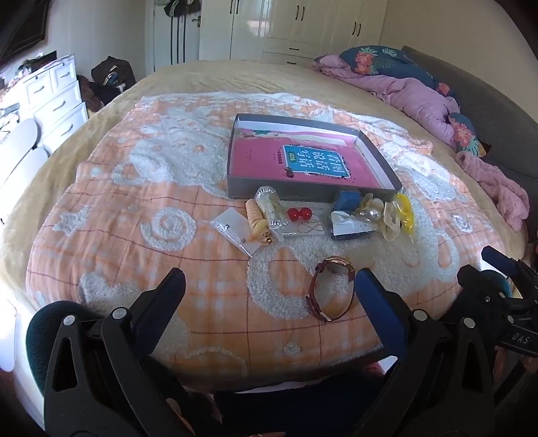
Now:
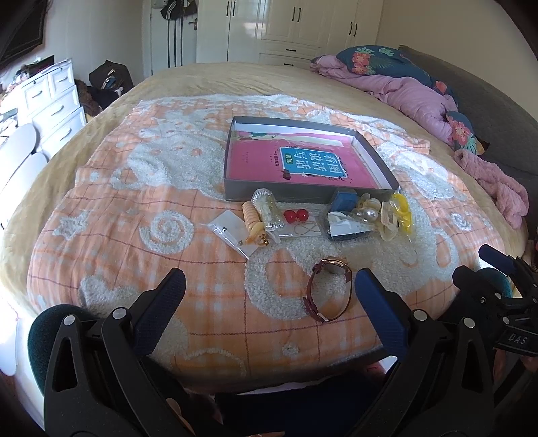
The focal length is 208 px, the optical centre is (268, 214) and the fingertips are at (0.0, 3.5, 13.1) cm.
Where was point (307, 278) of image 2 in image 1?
[310, 277]
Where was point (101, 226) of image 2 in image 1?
[101, 222]
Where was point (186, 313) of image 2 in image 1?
[187, 311]
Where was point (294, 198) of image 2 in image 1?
[297, 197]
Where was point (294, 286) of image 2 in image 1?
[297, 285]
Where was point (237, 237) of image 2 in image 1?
[240, 235]
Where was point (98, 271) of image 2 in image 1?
[98, 268]
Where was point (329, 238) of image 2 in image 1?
[332, 237]
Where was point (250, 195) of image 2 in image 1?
[253, 193]
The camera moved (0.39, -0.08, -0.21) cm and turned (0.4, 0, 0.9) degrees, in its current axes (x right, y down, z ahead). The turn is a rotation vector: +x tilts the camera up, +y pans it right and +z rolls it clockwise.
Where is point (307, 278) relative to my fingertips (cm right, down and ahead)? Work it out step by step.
Match in image 1: (310, 277)
Lens distortion: small
Corrected for the turn = (310, 277) rotated by (-0.4, 0, -0.9) degrees = (311, 278)
Shift in x = 311 - 307 = 4 px, too small to triangulate
Estimated depth: about 22.7 cm
Right of the camera: about 4.4 cm
Down from the camera: about 7.3 cm
From the fingertips = (right, down, depth) - fingertips = (4.4, 7.3, 22.7) - (0.0, 3.5, 13.1) = (4.4, 3.8, 9.6) cm
Would the fingertips close on that exact spot? no
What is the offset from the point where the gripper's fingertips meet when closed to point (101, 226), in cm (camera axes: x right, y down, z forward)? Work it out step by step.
Match in image 1: (101, 222)
Lens distortion: too large to triangulate
Estimated depth: about 22.1 cm
Right of the camera: about -23.6 cm
Down from the camera: about 1.6 cm
From the fingertips = (right, down, depth) - fingertips = (-23.6, 1.6, 22.1) - (0.0, 3.5, 13.1) = (-23.6, -1.9, 9.0) cm
Would the fingertips close on that exact spot? no
